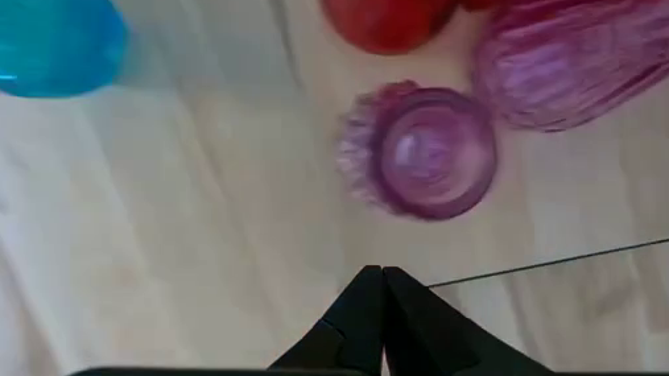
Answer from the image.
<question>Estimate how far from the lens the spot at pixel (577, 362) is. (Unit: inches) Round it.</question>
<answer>11 inches.</answer>
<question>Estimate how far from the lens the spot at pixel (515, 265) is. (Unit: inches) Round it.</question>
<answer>9 inches.</answer>
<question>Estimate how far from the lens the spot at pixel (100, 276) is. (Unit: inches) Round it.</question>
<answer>11 inches.</answer>
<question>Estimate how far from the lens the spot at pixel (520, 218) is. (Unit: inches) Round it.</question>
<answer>9 inches.</answer>
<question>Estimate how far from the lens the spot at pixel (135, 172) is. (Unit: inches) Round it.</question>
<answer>11 inches.</answer>
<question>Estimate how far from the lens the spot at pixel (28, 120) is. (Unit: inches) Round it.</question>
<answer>11 inches.</answer>
